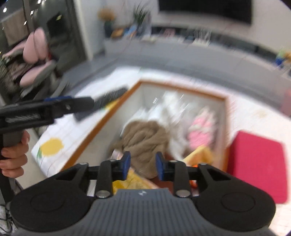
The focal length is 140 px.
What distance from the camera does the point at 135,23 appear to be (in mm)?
1772

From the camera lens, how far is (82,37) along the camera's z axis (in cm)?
192.6

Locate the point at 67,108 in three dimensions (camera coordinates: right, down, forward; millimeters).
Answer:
(-122, -16, 189)

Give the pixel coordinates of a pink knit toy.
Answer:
(201,129)

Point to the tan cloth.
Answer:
(145, 138)

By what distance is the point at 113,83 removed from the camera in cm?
57.7

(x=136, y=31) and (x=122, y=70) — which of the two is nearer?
(x=122, y=70)

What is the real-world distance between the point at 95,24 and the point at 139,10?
868mm

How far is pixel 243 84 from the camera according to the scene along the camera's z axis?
1.211 meters

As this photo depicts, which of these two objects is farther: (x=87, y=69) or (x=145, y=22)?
(x=87, y=69)

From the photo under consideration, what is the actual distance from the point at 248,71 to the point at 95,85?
1.554 metres

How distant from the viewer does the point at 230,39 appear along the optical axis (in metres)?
1.238

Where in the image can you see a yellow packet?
(127, 181)

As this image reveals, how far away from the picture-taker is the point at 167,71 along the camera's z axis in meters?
1.501

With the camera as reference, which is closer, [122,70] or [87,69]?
[122,70]

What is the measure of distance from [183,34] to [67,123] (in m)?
1.803

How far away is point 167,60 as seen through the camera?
172.4cm

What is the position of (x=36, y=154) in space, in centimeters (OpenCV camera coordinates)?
(-36.9, 11.9, 34.2)

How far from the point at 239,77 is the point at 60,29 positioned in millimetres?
2734

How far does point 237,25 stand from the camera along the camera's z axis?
3.451 feet
